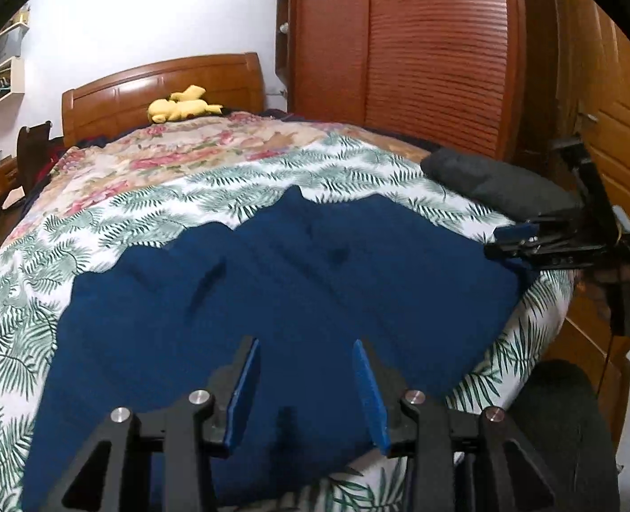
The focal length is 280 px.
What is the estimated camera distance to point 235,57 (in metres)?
1.59

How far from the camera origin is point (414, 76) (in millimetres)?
845

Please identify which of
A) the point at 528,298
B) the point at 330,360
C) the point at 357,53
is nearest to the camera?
the point at 330,360

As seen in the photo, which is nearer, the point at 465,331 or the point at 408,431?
the point at 408,431

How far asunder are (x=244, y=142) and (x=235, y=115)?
0.82 meters

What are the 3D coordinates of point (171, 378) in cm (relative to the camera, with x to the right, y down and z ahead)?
(-10.7, 8.9, 16.9)

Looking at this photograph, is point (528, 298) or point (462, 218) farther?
point (462, 218)

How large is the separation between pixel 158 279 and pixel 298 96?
5.613ft

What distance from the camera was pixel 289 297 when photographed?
25.2 cm

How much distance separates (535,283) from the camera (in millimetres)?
287

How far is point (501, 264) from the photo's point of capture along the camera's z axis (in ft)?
0.82

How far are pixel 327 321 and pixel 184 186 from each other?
540 millimetres

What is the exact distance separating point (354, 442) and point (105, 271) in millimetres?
361

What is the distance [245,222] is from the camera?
1.300ft

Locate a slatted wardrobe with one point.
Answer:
(437, 52)

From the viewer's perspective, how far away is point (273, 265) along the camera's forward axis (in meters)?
0.30

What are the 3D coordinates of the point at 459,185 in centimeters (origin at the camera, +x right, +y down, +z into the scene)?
(29.2, -14.7, 49.1)

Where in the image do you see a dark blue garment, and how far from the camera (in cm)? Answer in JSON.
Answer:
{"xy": [276, 281], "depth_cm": 27.2}

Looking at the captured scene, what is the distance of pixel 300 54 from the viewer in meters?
1.43
